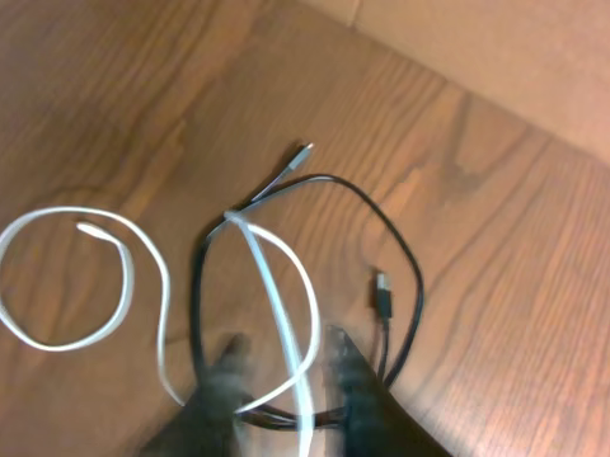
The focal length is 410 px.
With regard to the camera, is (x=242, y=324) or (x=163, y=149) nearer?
(x=242, y=324)

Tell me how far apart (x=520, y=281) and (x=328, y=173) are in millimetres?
180

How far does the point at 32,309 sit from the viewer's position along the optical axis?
29.8 centimetres

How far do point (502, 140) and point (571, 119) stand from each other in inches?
2.11

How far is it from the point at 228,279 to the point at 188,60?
7.79 inches

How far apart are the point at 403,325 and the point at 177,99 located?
26.5 centimetres

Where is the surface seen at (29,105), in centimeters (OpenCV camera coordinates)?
(-23.3, -10.4, 33.1)

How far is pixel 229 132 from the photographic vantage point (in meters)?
0.35

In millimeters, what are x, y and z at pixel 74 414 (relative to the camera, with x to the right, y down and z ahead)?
(-167, 135, 286)

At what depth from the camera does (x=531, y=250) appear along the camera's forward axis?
355 mm

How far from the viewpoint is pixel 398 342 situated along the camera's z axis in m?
0.33

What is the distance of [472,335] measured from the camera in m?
0.33

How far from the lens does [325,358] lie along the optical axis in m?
0.32

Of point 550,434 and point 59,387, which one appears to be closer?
point 59,387

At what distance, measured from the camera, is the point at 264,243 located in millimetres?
330

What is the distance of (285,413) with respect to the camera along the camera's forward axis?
0.30 m

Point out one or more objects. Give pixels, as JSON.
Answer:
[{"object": "white cable", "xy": [266, 274]}]
